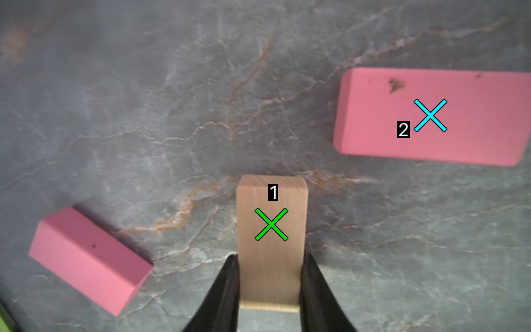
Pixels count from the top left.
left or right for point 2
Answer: right
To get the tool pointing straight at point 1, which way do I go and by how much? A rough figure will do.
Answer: right 2 millimeters, then up 31 millimeters
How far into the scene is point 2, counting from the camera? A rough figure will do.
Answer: 65 millimeters
